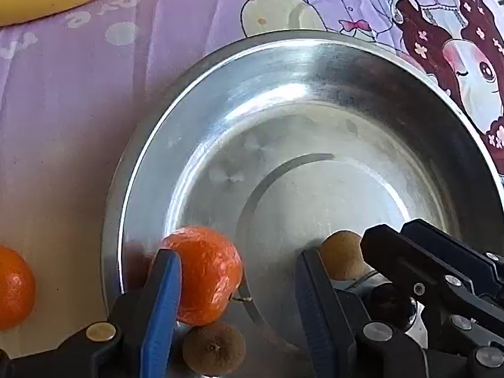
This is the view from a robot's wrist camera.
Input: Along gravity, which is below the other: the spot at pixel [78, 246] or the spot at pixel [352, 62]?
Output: spot at pixel [78, 246]
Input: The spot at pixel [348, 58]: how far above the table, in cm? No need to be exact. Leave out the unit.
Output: 2
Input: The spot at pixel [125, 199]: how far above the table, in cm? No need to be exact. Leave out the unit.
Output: 3
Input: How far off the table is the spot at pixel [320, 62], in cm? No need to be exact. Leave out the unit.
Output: 2
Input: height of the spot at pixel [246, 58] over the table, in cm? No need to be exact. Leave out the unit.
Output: 3
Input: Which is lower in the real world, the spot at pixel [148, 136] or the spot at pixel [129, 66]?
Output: spot at pixel [129, 66]
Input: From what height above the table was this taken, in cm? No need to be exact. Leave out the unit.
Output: 17
